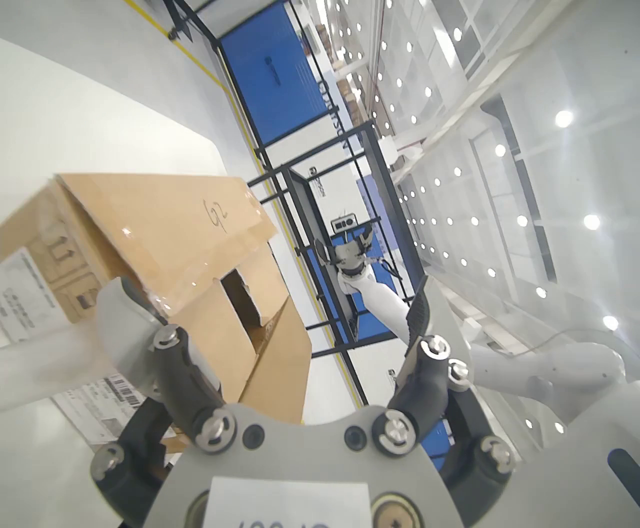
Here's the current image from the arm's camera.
The z-distance from the camera to the spot at pixel 556,377 is 0.4 m.
The spot at pixel 330,288 is at a depth of 1.0 m.
The real-world distance between the spot at pixel 292,117 and the spot at pixel 556,377 is approximately 3.4 m.
The depth at the spot at pixel 225,100 is 2.8 m.
The spot at pixel 292,117 sits 2.9 m from the camera.
The distance between the camera and the spot at pixel 503,78 comes out to 3.2 m.
The z-distance from the camera to the spot at pixel 555,223 is 3.4 m.
Relative to the camera, the spot at pixel 180,51 sits at a depth of 2.1 m.
